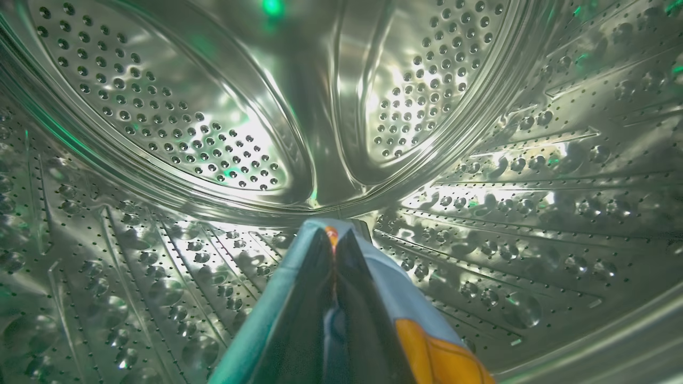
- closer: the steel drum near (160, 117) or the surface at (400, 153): The steel drum near (160, 117)
